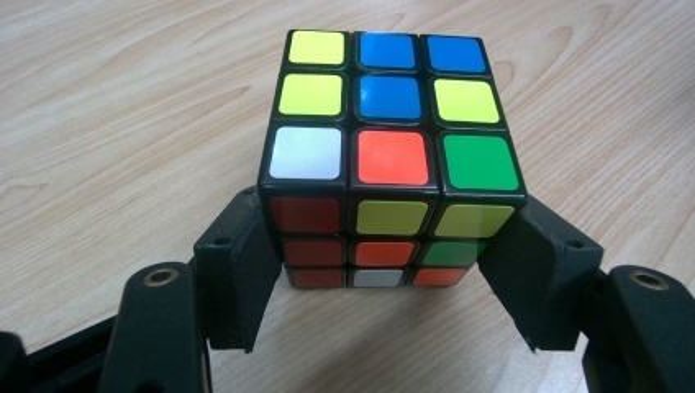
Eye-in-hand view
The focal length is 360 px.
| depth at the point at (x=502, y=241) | 8.2 cm. |
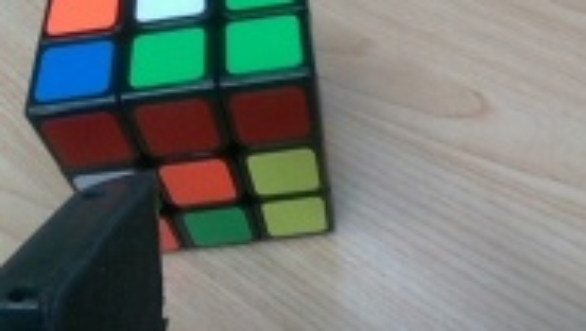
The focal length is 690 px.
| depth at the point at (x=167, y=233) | 16.8 cm. |
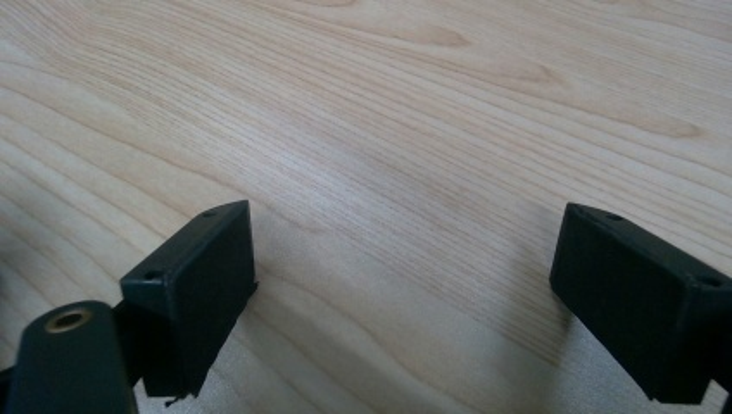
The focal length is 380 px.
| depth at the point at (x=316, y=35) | 14.6 cm. |
